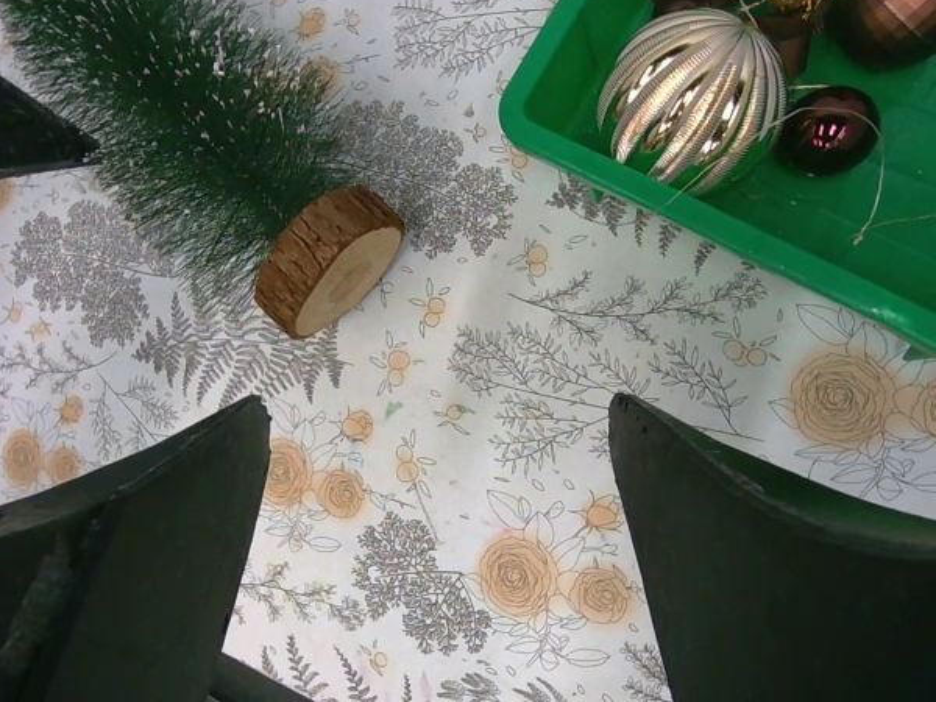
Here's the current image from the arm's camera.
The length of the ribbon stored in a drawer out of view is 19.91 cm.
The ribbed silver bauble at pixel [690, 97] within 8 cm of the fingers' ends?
no
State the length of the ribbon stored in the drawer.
The ribbon in the drawer is 19.91 cm long.
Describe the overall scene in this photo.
A small artificial Christmas tree lies on its side on a floral-patterned surface, near a green tray holding shiny ornaments. Two dark gripper fingers reach in from the lower left and lower right.
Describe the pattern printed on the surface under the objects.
It has orange roses and small blossoms with grey line-drawn leaves, ferns and sprigs on a white background.
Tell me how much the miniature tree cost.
I can't tell what the tree cost from this photo.
